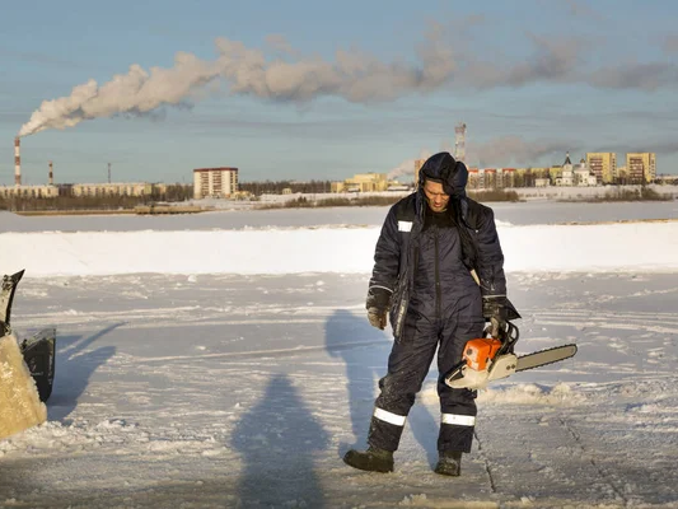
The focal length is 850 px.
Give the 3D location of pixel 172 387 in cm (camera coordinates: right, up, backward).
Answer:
(-125, -100, -641)

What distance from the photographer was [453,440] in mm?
4216

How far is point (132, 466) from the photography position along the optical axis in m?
4.41

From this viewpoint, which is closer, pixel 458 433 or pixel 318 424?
pixel 458 433

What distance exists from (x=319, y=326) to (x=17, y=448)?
5.39m

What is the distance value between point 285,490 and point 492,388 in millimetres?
2425

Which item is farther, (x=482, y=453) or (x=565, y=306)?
(x=565, y=306)

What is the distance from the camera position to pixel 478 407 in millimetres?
5588

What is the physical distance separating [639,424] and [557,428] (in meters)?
0.51

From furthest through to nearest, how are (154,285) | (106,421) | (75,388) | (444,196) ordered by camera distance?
(154,285) > (75,388) > (106,421) > (444,196)

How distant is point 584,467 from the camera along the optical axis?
14.2ft

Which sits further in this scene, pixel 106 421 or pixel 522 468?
pixel 106 421

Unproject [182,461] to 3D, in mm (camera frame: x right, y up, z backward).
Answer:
(-823, -1088, -4490)

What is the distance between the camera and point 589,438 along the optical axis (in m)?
4.85

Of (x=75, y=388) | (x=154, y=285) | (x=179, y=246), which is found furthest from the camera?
(x=179, y=246)

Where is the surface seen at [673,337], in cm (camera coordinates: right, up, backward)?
(339, -84, -866)

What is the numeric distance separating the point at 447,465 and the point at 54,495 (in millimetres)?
1882

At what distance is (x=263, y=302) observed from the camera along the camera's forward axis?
480 inches

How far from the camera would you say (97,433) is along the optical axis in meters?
4.98

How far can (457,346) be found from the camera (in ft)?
13.9

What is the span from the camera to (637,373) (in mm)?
6802

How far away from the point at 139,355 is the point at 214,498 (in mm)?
4219

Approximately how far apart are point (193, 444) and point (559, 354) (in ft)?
6.74
